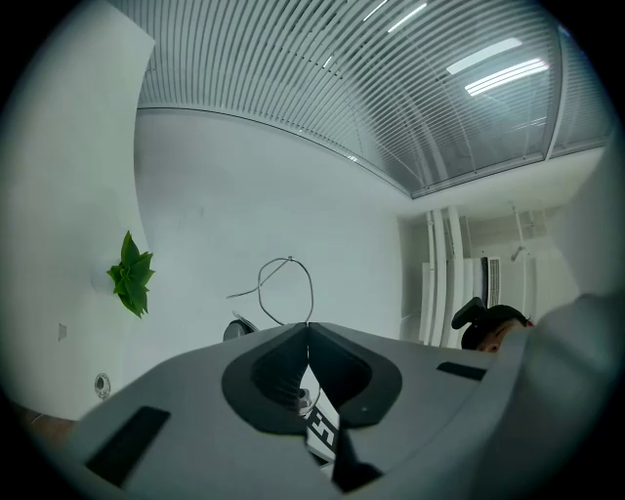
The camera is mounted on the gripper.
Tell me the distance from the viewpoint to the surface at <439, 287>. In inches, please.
around 41.5 inches
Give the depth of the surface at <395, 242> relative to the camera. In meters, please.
around 1.277 meters
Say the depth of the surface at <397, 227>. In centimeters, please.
around 133.2 centimeters
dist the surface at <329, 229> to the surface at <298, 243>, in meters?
around 0.232 meters
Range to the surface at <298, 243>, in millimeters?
around 772 millimeters
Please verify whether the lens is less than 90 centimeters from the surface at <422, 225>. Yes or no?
no
